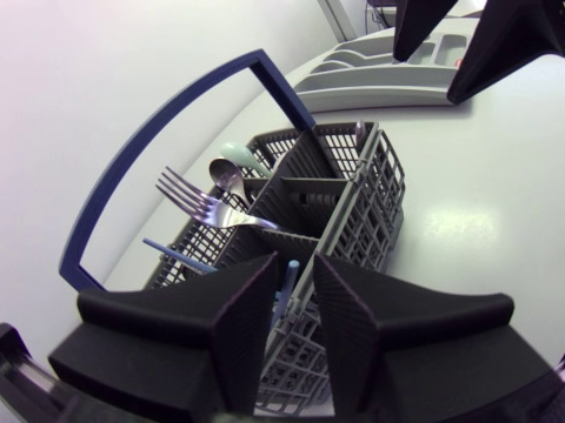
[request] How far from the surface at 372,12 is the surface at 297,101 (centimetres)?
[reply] I'd say 133.3cm.
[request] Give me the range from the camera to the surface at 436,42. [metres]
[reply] About 0.397m.
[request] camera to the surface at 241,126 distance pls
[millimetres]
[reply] 684mm or so.
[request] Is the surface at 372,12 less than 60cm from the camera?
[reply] Nope
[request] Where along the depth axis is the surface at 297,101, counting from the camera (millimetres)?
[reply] Approximately 217mm.
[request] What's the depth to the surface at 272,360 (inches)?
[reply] 4.9in or so.
